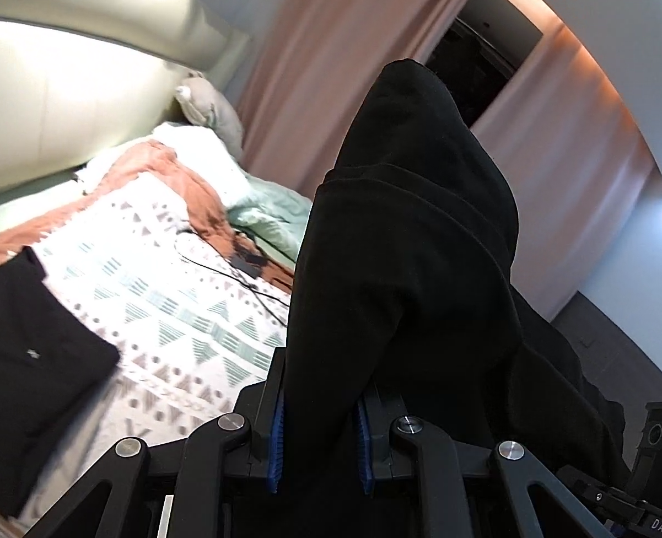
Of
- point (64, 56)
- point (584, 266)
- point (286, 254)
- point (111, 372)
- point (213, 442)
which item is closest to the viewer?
point (213, 442)

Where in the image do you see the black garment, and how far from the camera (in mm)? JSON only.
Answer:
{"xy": [404, 273], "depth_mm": 106}

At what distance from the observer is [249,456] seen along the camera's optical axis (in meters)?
0.075

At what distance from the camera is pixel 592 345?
1699 mm

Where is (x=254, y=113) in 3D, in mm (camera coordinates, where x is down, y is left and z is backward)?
(-814, 392, -1610)

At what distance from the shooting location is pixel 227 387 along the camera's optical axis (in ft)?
2.016

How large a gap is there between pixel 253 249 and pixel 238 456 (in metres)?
1.067

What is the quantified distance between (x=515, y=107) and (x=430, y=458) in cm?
198.1

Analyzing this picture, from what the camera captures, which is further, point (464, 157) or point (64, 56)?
point (64, 56)

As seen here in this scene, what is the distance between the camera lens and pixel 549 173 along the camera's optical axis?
65.57 inches

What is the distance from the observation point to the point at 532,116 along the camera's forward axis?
1.527 m

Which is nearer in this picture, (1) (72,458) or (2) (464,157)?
(2) (464,157)

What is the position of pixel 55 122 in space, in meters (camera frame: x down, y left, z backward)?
(-0.354, 0.652, -0.550)

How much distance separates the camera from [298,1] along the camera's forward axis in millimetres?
1342

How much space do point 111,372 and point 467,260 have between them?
0.490 metres

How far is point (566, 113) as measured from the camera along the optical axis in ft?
4.920

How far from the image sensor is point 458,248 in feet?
0.397

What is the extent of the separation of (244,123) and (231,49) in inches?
16.33
